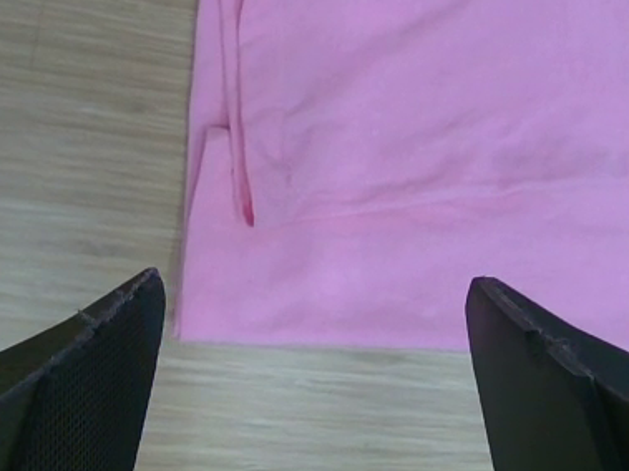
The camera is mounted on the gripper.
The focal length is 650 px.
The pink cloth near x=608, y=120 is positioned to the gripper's right.
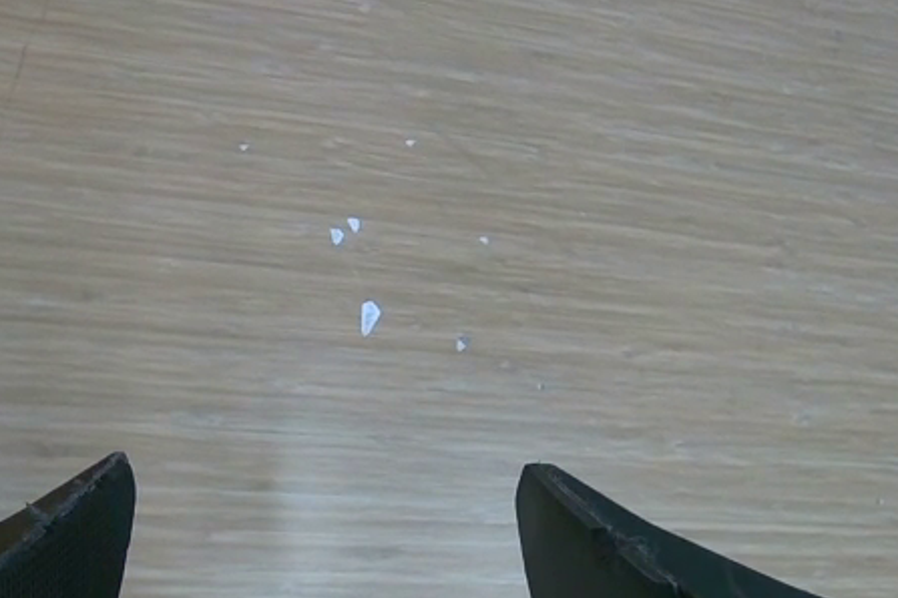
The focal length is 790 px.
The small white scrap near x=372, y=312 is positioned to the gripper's right.
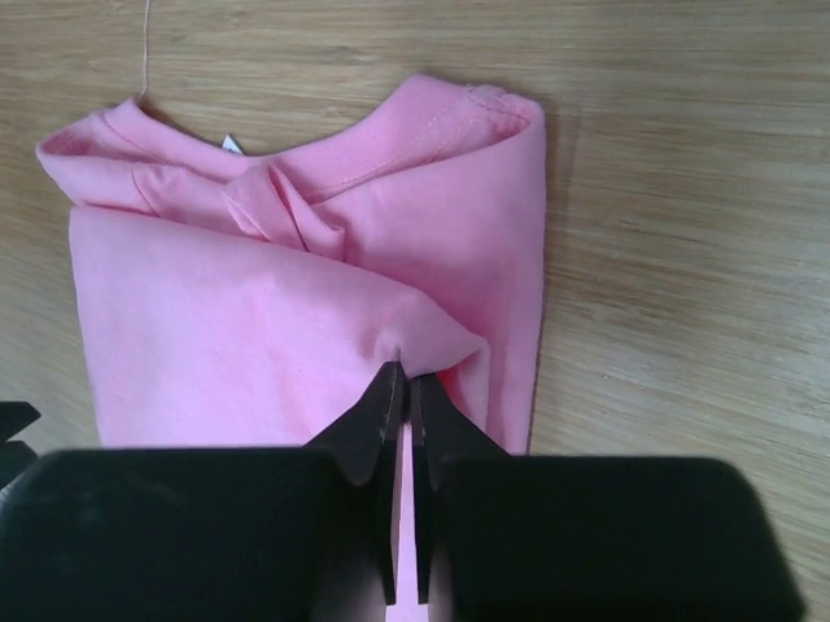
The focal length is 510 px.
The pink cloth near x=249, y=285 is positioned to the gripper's left.
